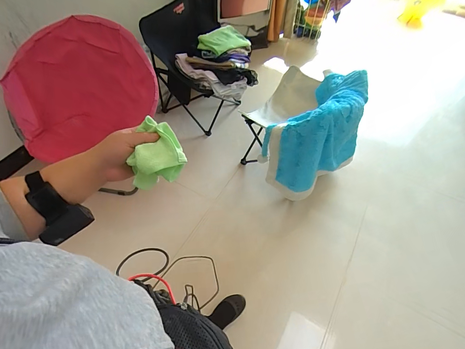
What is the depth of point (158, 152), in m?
0.42
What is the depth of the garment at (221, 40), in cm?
167.1
